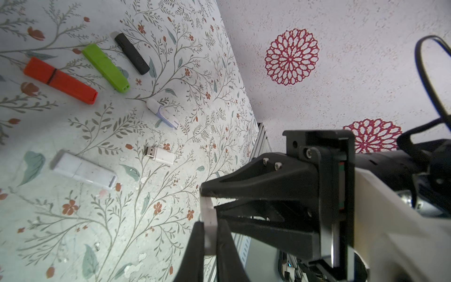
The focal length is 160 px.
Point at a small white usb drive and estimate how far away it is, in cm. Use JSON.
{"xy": [162, 156], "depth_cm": 23.9}
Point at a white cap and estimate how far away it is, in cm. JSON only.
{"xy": [152, 104], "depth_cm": 23.9}
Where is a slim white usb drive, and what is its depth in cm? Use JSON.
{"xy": [72, 166], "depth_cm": 15.6}
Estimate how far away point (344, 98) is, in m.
0.569
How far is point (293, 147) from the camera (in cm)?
13.3
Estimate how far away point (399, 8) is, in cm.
42.0
